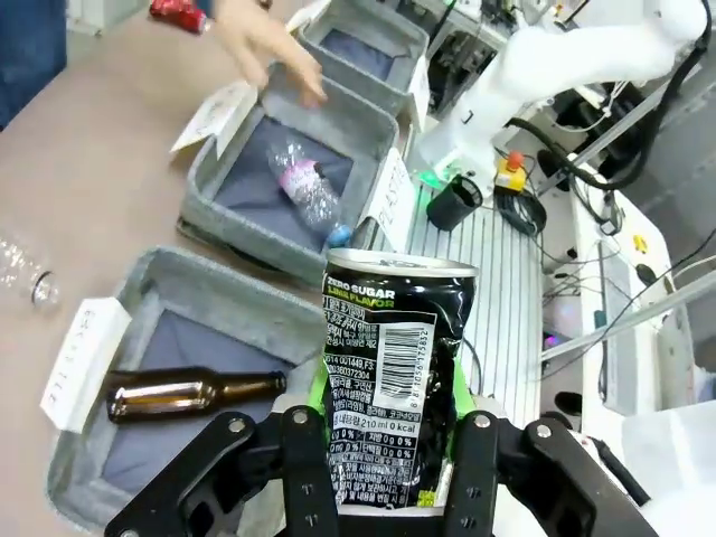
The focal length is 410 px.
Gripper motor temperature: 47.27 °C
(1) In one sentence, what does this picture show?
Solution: A gripper holds a black drink can above a table with grey sorting bins, while a person's hand reaches in near the top.
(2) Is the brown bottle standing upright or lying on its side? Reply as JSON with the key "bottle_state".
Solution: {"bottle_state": "lying on its side"}
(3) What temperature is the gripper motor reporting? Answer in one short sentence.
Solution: The gripper motor is reporting 47.27 °C.
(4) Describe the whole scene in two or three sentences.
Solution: A gripper in the foreground holds a dented black can with its label facing the camera. Behind it are grey fabric bins with paper labels, one holding a brown glass bottle and another a clear plastic bottle, and a person's hand is near the bins. A white robot arm, cables and other lab equipment are on the right.
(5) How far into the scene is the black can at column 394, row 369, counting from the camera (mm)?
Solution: 125
